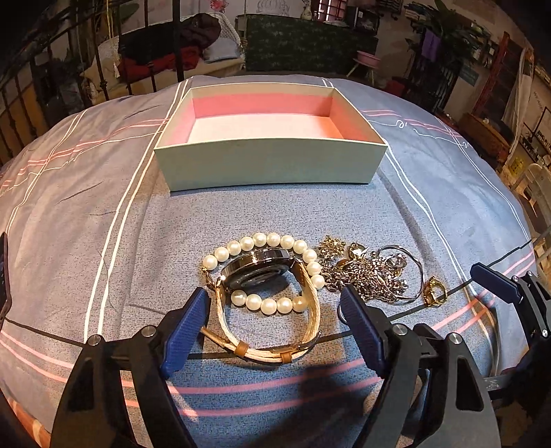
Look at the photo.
nearest pick (point <380, 263>, point <338, 377>):
Point <338, 377>.
measured distance point <338, 377> to point <109, 213>:
23.8 cm.
measured depth of point <109, 300>:
11.4 cm.
point <401, 291>–point <171, 102> distance:
44.9 cm.
point <171, 102> z distance from camera:
31.1 cm.
depth reading for point <342, 251>:
15.2 cm.
more distant of point <401, 291> / point <109, 213>:
Point <109, 213>.
distance between point <342, 251> and point <380, 263>:
3.3 cm.
